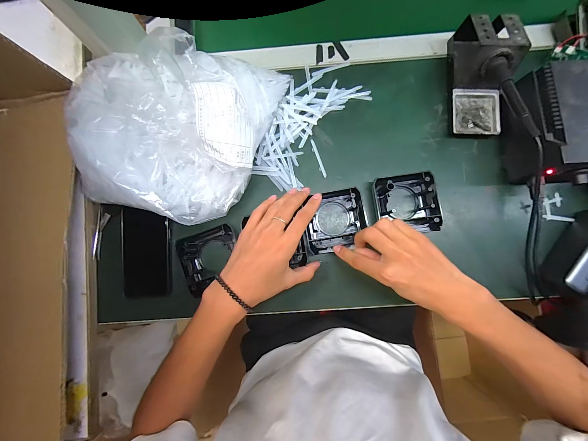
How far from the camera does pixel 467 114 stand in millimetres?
396

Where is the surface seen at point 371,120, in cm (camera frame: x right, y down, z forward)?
(12.7, -16.3, 40.9)

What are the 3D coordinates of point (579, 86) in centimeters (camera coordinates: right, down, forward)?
(35.8, -16.8, 31.6)

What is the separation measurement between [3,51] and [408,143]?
69.6 cm

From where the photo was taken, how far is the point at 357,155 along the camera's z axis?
1.330 ft

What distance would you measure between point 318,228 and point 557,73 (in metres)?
0.366

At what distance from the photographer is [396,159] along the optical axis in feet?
1.312

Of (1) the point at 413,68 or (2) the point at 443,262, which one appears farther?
(1) the point at 413,68

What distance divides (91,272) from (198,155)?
10.54 inches

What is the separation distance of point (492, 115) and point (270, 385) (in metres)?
0.545

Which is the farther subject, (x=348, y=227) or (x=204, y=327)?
(x=348, y=227)

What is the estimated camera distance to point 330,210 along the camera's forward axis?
397mm

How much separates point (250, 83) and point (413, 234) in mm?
296

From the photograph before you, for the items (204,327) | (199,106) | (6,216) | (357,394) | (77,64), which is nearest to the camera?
(199,106)

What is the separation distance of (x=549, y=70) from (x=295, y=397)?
54.4 cm

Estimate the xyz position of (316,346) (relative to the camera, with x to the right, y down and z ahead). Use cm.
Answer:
(4.0, 22.3, 44.6)

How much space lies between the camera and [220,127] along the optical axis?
289 millimetres

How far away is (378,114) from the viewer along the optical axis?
409 millimetres

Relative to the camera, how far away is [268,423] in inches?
12.29

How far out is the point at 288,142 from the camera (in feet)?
1.308

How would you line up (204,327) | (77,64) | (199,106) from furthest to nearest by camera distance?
(77,64) → (204,327) → (199,106)

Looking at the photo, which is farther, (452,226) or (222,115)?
(452,226)

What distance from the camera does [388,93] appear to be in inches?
16.25
